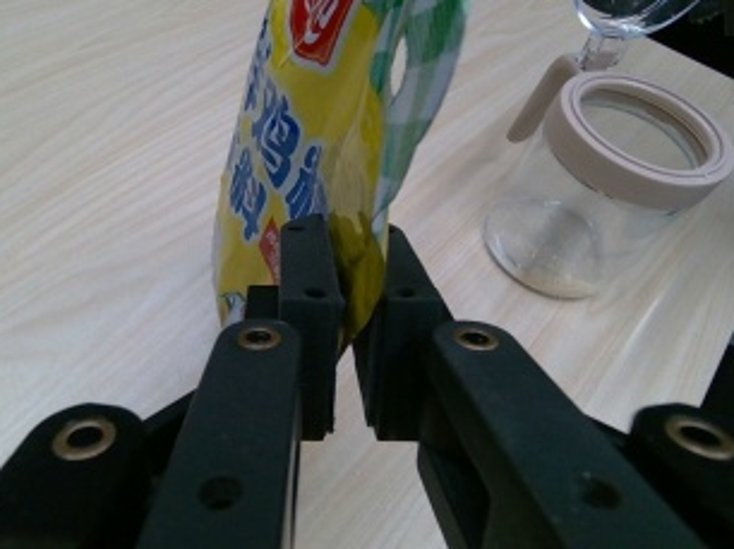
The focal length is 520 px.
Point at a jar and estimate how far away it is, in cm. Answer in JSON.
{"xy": [629, 157], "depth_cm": 21.7}
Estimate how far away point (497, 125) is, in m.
0.376
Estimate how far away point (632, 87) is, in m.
0.258
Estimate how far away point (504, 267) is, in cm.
29.3
